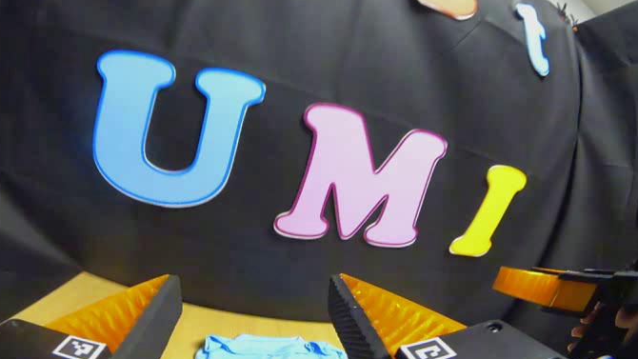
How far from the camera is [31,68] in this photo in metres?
0.393

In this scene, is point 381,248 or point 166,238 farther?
point 381,248

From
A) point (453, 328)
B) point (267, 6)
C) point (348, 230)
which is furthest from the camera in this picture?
point (348, 230)

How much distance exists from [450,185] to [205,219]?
1.792ft

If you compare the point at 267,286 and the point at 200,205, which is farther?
the point at 267,286

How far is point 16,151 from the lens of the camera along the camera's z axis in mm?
424

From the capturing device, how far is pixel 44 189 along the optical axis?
1.533ft

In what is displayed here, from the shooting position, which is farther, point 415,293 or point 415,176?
point 415,293

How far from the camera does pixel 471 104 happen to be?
25.87 inches

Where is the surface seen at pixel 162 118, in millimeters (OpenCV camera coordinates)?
(-285, -123, 501)

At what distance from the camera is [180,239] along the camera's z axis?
578 millimetres

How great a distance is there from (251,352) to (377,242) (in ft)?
1.270

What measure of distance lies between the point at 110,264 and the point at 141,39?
0.587 m

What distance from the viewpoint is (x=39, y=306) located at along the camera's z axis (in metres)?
0.397

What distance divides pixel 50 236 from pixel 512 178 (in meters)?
1.188

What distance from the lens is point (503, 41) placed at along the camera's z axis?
65.5 cm

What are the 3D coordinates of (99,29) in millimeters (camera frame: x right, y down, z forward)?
(-426, -331, 424)

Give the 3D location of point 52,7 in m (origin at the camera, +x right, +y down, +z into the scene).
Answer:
(-0.563, -0.412, 0.369)

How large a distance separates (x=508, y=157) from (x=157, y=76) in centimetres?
85.6

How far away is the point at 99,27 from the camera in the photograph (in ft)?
1.386

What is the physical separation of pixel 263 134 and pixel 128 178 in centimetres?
27.9

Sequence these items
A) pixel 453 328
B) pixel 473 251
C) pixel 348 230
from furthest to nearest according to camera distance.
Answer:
pixel 473 251, pixel 348 230, pixel 453 328

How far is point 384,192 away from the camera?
2.096ft
